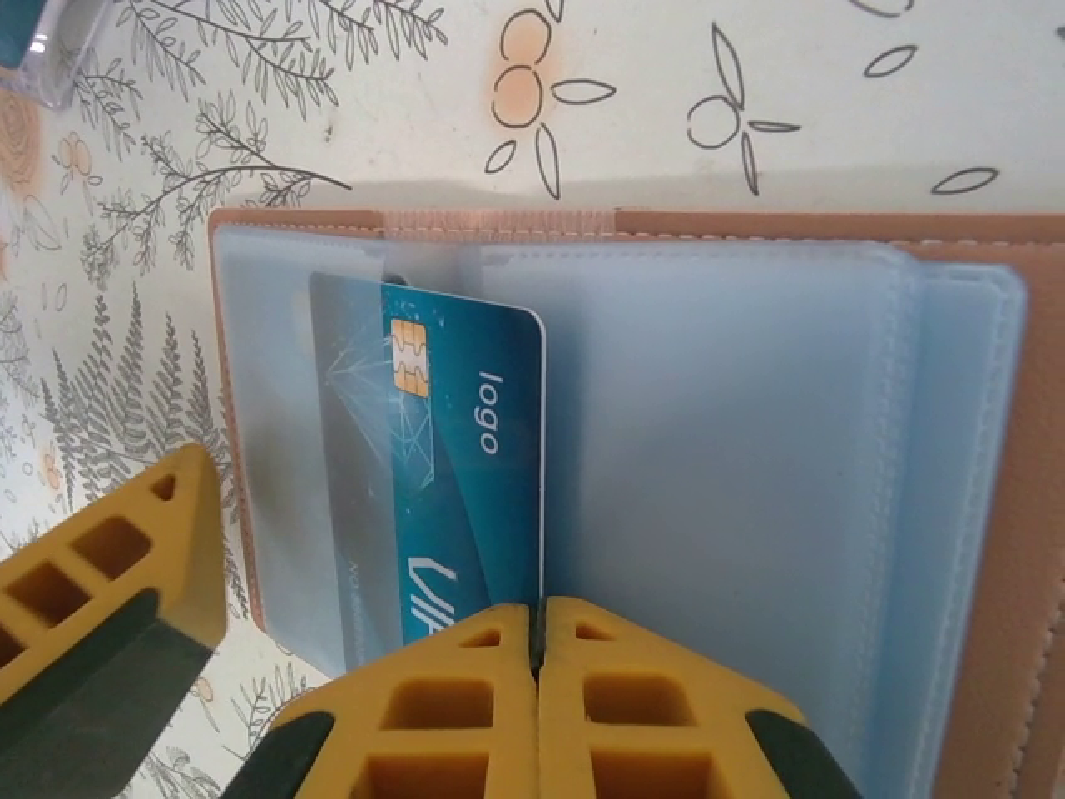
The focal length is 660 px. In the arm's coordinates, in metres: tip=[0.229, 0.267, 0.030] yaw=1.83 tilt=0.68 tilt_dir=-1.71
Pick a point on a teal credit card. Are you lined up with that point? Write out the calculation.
Teal credit card: pixel (475, 451)
Going straight down, the gripper lands at: (585, 601)
Gap right in the image ≈ -0.014 m
Gap up in the image ≈ 0.024 m
Image right, in the arm's axes = (cos(yaw), sin(yaw)) = (cos(1.83), sin(1.83)) = (-0.256, 0.967)
Image up, in the arm's axes = (-sin(yaw), cos(yaw)) = (-0.967, -0.256)
Move = gap right × image right + gap up × image up = -0.014 × (-0.256, 0.967) + 0.024 × (-0.967, -0.256) = (-0.020, -0.020) m
New position = tip + move = (0.229, 0.267) + (-0.020, -0.020) = (0.209, 0.247) m
Length of the move = √((-0.020)² + (-0.020)²) = 0.028 m
Lined up (within 0.02 m)? 0.028 ≥ 0.02, so no
